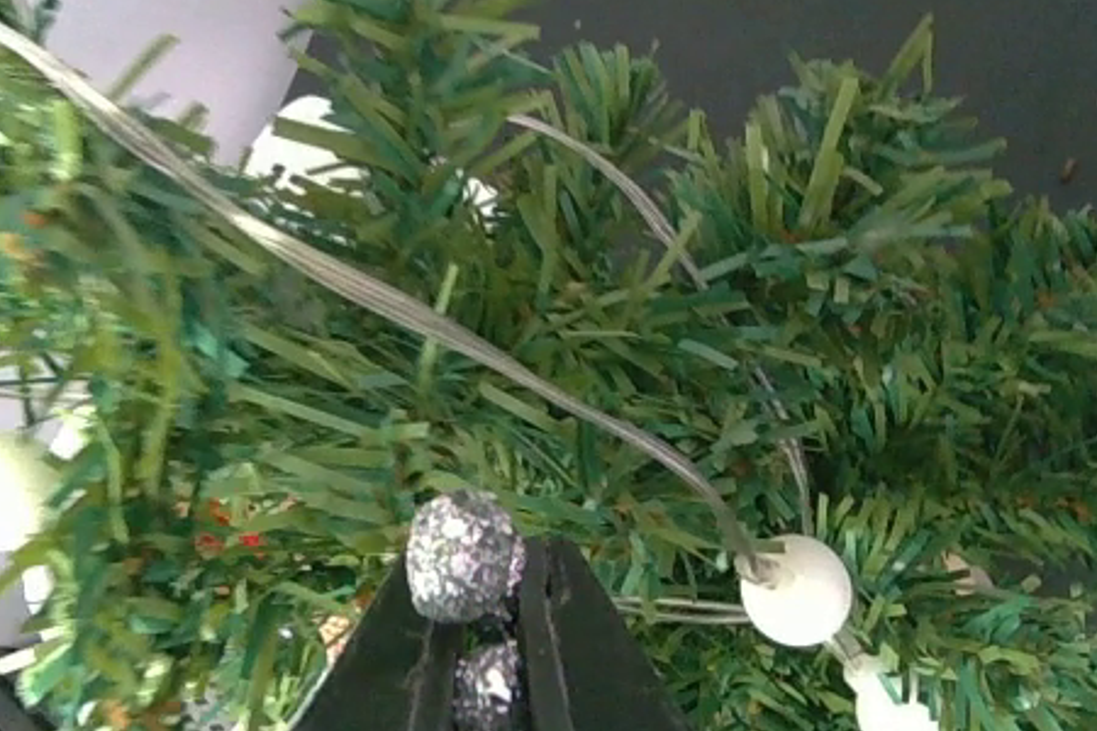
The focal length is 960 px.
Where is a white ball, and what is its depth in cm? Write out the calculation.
Pixel: (805, 605)
Edges: (760, 631), (834, 557)
Size in pixels = √((834 − 760)² + (631 − 557)²) = 105 px
Real size ≈ 1.5 cm
Distance = focal length × real size ÷ size in pixels = 960 × 1.5 ÷ 105 = 13.7 cm
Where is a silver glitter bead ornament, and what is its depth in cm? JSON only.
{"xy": [464, 544], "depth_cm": 7.2}
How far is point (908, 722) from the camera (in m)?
0.145
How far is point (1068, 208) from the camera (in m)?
0.417
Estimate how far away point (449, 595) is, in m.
0.071
